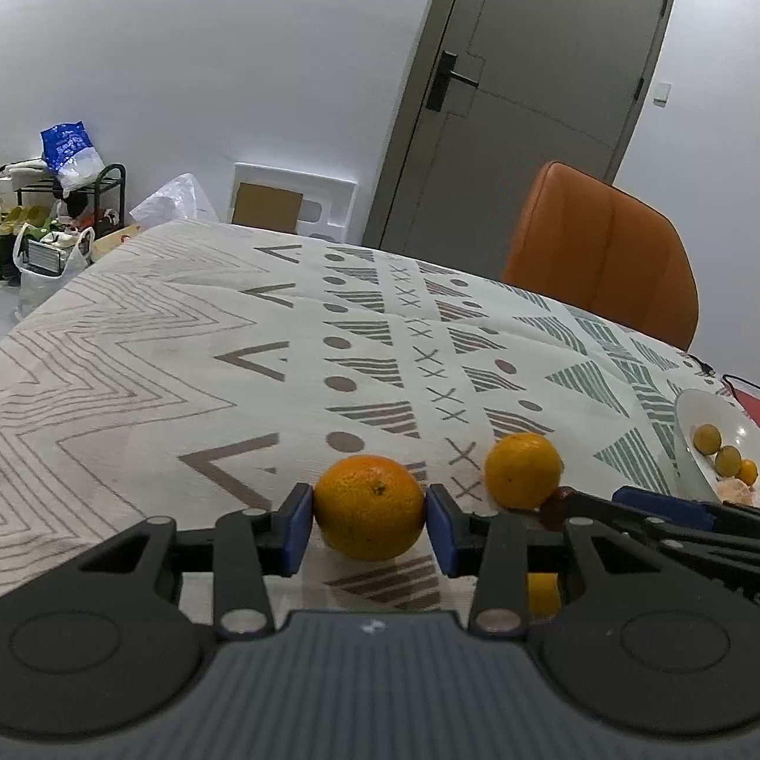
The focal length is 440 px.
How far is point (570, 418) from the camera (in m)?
0.28
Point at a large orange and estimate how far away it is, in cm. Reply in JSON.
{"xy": [369, 506], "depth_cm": 13.4}
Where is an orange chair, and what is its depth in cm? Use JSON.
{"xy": [598, 252], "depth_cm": 68.6}
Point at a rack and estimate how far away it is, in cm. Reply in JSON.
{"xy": [54, 205], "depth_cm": 125.9}
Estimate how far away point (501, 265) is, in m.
1.65
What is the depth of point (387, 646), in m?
0.05
